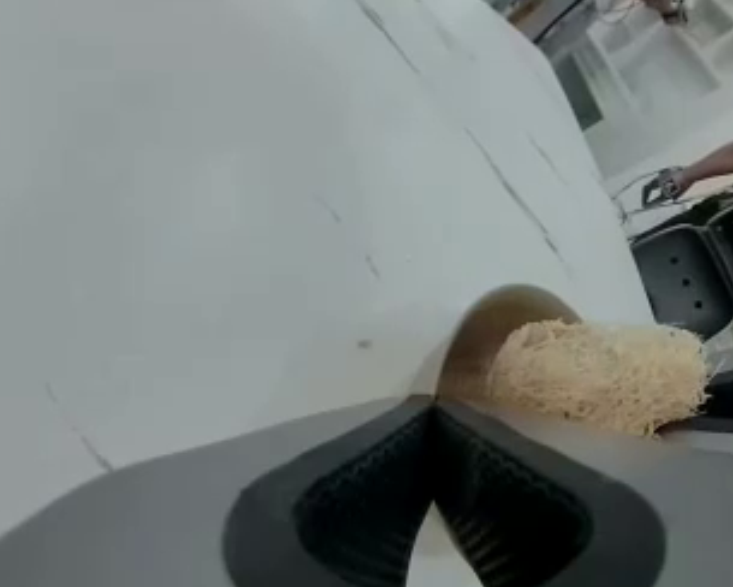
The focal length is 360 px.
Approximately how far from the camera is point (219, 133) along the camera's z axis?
144 mm

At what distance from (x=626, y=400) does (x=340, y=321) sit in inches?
4.32

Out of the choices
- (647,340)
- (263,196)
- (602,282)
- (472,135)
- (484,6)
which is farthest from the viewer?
(484,6)

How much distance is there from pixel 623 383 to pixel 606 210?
427mm

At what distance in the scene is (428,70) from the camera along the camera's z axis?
260mm

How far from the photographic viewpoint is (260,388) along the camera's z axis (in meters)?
0.13

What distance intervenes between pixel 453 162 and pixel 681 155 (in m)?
2.33

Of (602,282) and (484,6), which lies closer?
(602,282)

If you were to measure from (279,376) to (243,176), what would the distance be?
0.08 meters

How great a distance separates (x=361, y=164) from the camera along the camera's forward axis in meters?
0.19

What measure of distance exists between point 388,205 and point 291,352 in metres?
0.09

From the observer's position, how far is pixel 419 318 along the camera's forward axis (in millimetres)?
179

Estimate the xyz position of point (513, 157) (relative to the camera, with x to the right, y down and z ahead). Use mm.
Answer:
(133, -123, 297)

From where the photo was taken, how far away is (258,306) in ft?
0.45

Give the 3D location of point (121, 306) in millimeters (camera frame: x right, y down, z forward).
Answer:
(-79, 7, 111)

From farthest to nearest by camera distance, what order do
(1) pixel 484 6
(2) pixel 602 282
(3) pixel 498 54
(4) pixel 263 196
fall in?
(1) pixel 484 6, (3) pixel 498 54, (2) pixel 602 282, (4) pixel 263 196

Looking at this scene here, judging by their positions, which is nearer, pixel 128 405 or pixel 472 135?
pixel 128 405

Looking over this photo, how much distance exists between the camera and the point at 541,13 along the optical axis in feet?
4.89

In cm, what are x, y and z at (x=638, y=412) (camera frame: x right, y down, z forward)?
(8.1, 4.0, 9.3)

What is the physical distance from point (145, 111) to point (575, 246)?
35.3cm

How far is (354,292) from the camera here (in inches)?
6.41

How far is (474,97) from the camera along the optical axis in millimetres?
293

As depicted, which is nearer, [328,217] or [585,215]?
[328,217]
